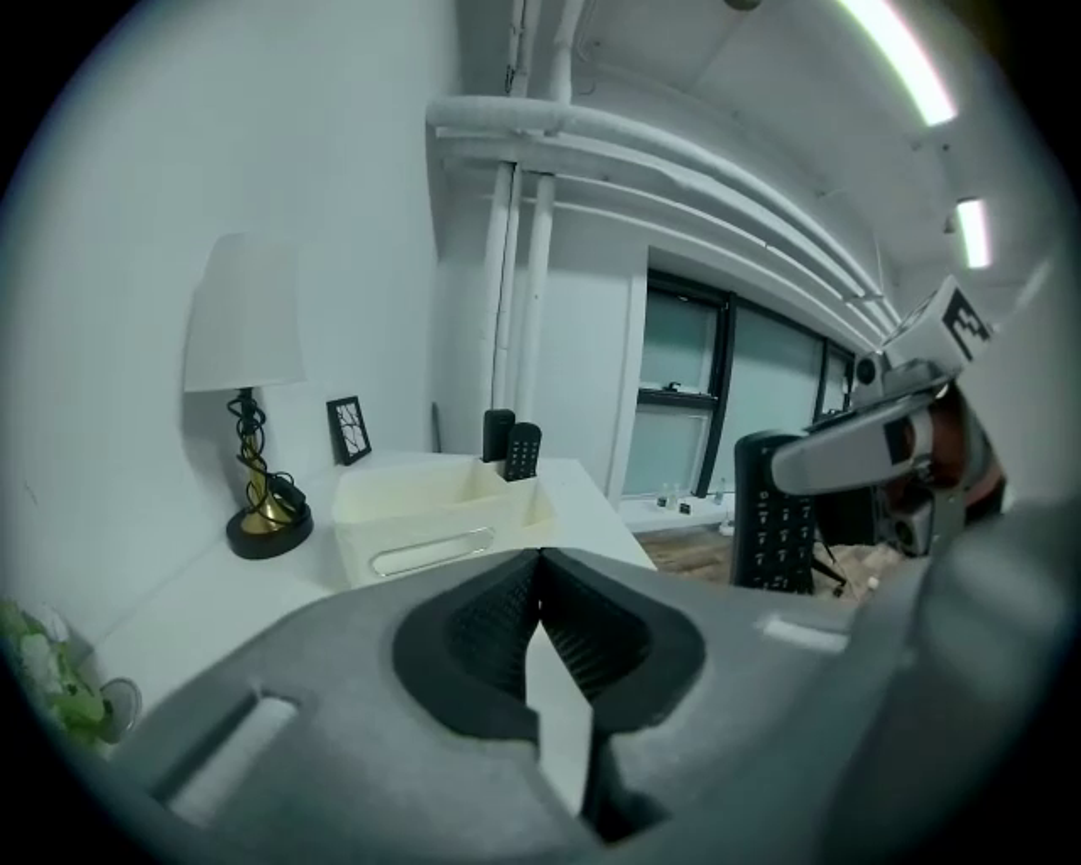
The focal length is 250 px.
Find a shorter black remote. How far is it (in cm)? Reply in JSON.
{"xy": [524, 448], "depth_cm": 34.3}
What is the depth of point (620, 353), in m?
1.358
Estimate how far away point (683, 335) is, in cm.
171.8
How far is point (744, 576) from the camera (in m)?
0.099
